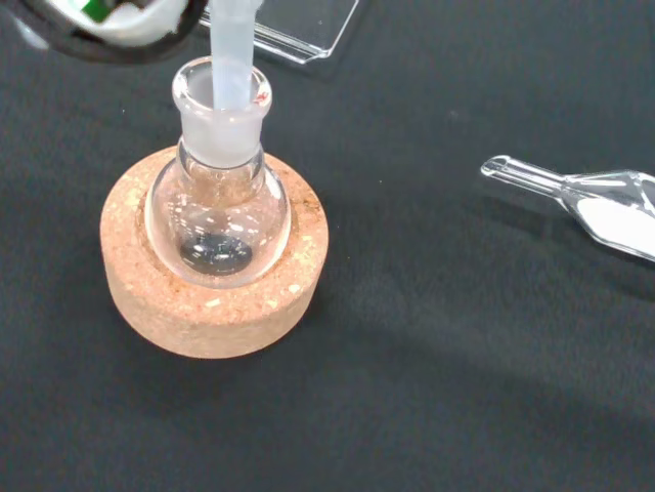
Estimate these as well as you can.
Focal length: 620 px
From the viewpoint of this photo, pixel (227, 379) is 22 centimeters away.
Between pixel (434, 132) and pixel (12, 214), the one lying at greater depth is pixel (434, 132).
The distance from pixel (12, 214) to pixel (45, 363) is 6 centimeters.
